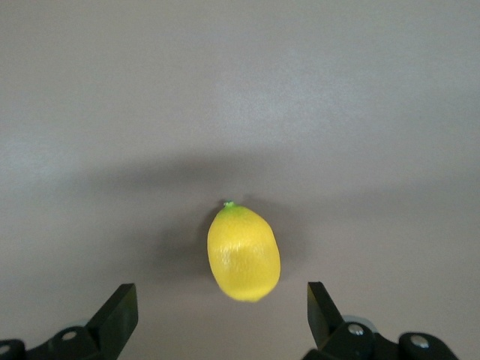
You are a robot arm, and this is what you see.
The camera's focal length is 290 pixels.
The true width of the lemon at (x=244, y=255) is 5.9 cm.
The length of the lemon at (x=244, y=255) is about 9.2 cm.
The camera sees the lemon at (x=244, y=255) at a depth of 23.2 cm.
